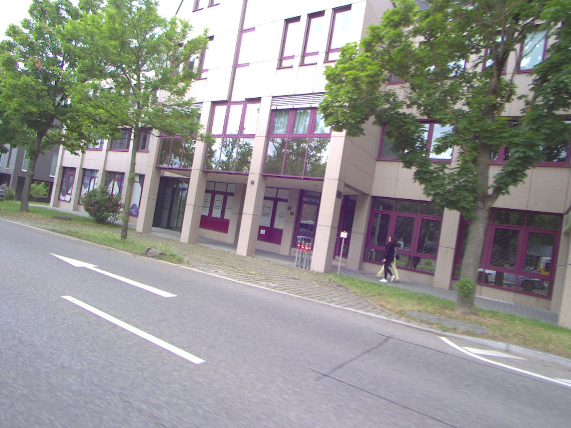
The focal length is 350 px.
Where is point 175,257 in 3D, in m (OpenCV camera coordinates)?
(-3.30, 1.25, 10.64)

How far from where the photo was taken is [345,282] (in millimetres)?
10564

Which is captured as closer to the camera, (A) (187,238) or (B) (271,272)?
(B) (271,272)

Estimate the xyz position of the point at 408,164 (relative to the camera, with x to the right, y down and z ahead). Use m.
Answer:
(3.11, -1.21, 8.87)

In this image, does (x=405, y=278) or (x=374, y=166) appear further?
(x=374, y=166)

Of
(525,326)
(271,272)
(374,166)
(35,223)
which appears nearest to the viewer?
(525,326)

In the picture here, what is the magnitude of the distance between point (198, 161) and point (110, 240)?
611 cm

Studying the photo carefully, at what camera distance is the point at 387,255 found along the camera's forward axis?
12.9 metres

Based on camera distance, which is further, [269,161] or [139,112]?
[269,161]

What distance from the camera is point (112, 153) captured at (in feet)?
92.6

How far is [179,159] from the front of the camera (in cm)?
1847

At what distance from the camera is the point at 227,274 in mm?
9389

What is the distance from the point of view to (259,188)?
49.6ft

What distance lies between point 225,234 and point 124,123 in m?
8.87

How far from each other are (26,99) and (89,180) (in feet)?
45.9

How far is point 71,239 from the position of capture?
12.4 m

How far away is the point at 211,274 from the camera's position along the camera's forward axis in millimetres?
9011

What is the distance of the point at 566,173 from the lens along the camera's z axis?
11.7 metres

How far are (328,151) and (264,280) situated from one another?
6.23 m

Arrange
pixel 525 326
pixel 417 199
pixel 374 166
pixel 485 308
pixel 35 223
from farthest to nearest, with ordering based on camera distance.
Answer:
pixel 35 223, pixel 374 166, pixel 417 199, pixel 485 308, pixel 525 326

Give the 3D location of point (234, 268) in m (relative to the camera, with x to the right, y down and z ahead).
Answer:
(-1.53, 1.58, 10.59)

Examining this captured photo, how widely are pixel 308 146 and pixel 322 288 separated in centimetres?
658

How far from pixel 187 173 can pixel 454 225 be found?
13.7m
